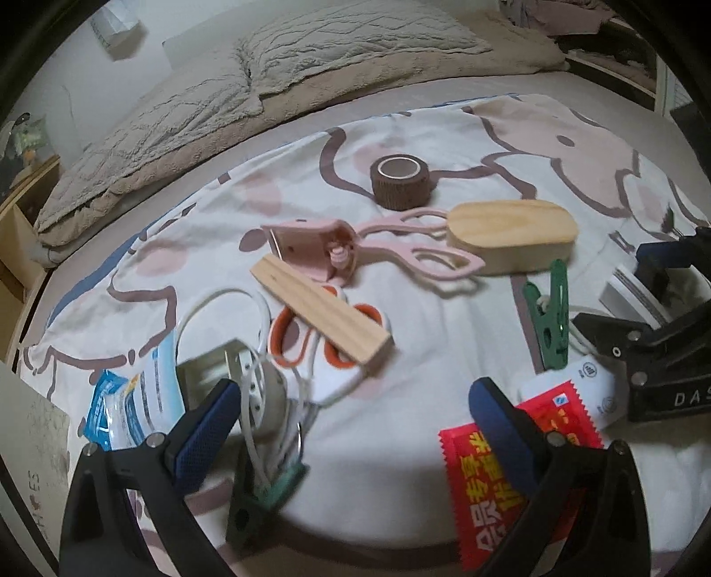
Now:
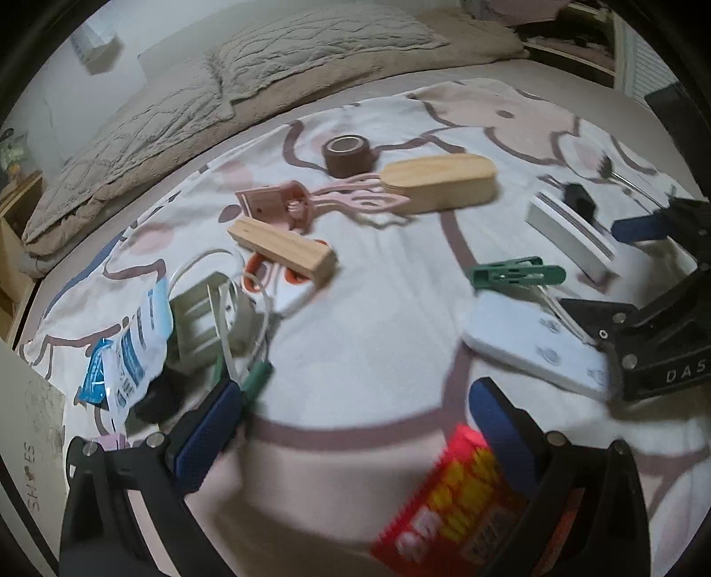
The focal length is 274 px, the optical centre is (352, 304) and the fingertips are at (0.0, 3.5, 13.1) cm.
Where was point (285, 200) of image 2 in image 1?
[326, 243]
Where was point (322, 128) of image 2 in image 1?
[368, 140]
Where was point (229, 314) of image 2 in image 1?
[253, 394]
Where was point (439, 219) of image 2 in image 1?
[511, 287]
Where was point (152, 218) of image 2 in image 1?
[163, 233]
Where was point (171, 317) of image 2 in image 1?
[180, 395]
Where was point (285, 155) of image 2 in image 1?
[322, 171]
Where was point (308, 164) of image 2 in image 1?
[351, 187]
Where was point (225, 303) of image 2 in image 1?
[248, 382]
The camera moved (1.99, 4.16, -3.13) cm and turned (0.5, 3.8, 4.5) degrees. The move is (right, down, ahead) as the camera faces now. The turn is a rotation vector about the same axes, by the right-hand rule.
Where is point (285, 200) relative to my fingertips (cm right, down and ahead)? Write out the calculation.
Match in image 1: (326, 243)
Lens distortion: too large to triangulate
Estimated depth ≈ 17.6 cm
Right of the camera ≈ -4.6 cm
Down from the camera ≈ -7.2 cm
Offset = (right, down, depth) - fingertips = (-4.6, -7.2, 17.6) - (0.0, 3.5, 13.1) = (-4.6, -10.7, 4.5) cm
If I closed now, would that point be between the fingertips? no
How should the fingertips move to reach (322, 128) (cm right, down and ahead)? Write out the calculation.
Match in image 1: (368, 140)
Lens distortion: too large to triangulate
Estimated depth ≈ 23.8 cm
Right of the camera ≈ -3.1 cm
Down from the camera ≈ -18.1 cm
Offset = (right, down, depth) - fingertips = (-3.1, -18.1, 23.8) - (0.0, 3.5, 13.1) = (-3.1, -21.6, 10.7) cm
If I closed now, would that point be between the fingertips? no
